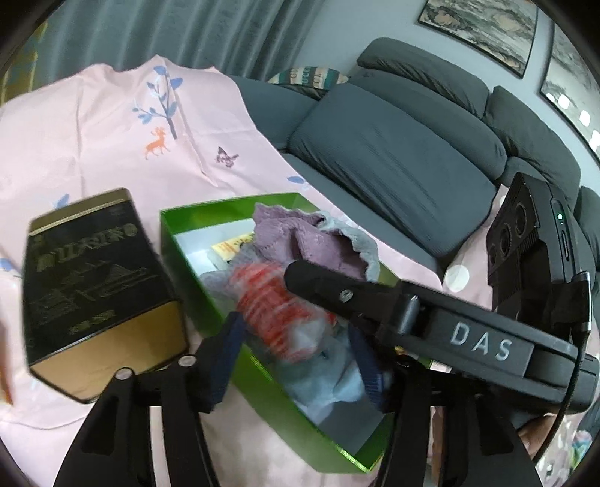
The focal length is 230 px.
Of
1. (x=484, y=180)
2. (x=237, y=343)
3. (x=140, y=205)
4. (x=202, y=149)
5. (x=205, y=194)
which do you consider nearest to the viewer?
(x=237, y=343)

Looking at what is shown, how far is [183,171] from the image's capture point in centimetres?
39.0

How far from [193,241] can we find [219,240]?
3.7 cm

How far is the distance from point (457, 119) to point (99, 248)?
0.977m

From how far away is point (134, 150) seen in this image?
0.356 meters

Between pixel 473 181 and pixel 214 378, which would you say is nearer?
pixel 214 378

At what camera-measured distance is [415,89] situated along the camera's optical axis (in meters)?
0.615

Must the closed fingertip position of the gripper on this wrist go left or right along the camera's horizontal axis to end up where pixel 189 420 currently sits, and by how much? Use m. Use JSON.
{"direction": "left", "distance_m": 0.030}

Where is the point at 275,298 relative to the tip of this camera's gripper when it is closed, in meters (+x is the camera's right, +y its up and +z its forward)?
(-0.014, 0.008, 0.015)

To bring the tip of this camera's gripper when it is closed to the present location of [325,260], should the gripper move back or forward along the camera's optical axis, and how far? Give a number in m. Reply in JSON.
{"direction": "forward", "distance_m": 0.049}

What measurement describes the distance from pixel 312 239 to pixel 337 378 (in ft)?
0.351

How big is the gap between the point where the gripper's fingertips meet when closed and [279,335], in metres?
0.020

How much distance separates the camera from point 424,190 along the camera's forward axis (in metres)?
0.561

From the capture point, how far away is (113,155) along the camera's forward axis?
32.7 cm

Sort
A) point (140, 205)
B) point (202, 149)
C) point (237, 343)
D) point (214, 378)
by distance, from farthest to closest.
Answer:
1. point (202, 149)
2. point (140, 205)
3. point (237, 343)
4. point (214, 378)

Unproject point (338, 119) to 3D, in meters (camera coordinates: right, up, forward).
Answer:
(0.135, 0.448, 0.652)

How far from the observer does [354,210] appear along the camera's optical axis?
23.64 inches

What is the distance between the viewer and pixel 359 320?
3.36 inches

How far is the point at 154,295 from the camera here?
119 mm

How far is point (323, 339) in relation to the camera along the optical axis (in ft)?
0.490

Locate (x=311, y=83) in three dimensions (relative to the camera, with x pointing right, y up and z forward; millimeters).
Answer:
(61, 733, 778)

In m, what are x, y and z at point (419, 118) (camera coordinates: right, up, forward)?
(0.427, 0.485, 0.623)

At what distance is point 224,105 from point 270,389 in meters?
0.624

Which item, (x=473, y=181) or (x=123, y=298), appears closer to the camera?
(x=123, y=298)

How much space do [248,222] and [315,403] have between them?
0.761ft

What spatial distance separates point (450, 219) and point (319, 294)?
61.1cm

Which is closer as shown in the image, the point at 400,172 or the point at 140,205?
the point at 140,205
